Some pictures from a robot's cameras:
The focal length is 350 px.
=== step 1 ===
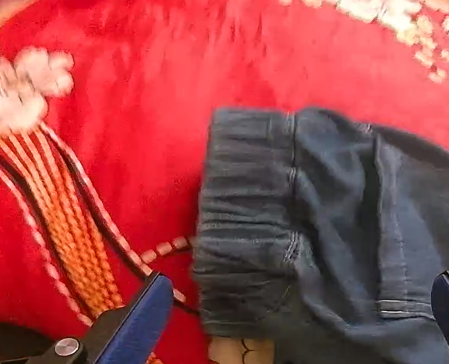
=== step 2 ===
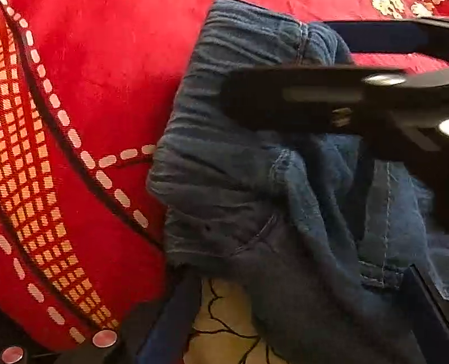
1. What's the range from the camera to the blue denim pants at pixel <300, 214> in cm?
8.8
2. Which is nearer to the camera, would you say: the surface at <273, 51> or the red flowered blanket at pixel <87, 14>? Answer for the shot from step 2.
surface at <273, 51>
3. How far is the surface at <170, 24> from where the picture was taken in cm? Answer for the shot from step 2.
16.4
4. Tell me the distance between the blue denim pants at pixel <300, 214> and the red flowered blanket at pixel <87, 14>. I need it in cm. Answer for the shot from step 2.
13.4
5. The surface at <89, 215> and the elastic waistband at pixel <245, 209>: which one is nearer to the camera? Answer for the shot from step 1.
elastic waistband at pixel <245, 209>
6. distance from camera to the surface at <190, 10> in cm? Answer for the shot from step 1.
29.1
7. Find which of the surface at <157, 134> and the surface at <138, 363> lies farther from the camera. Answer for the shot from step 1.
surface at <157, 134>
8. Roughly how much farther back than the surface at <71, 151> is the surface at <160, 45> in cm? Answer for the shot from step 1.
7.2
